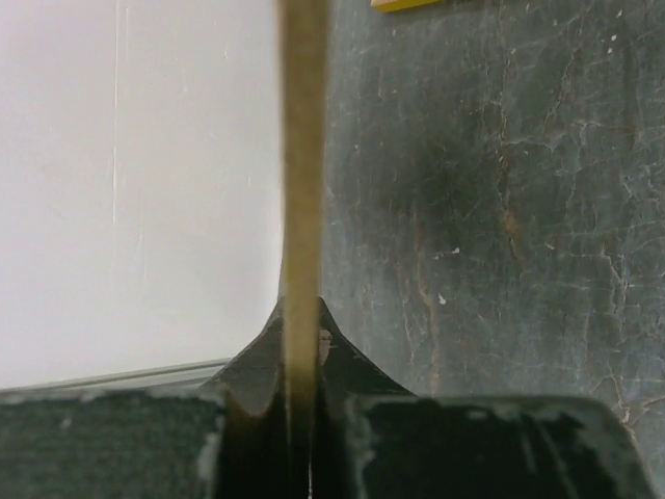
Distance from camera to the point at (x=230, y=322): does it exceed 40 cm? True or false?
=> True.
From the camera, how far is the point at (x=594, y=60)?
=> That's 29.5 cm.
How far is the point at (x=387, y=204) located from the point at (x=253, y=220)?
=> approx 26.7 cm
does the point at (x=445, y=25) sit closer to the lens than the point at (x=387, y=204) does
True or false?
=> True.
what is distance of the point at (x=656, y=371) to the camera
=> Close to 27.1 cm.
Tell me which of the point at (x=253, y=220) and the point at (x=416, y=240) is more distant from the lens.
=> That's the point at (x=253, y=220).
How long would a straight line from the point at (x=416, y=240) to the point at (x=656, y=371) be?
=> Somewhere around 21.5 cm.
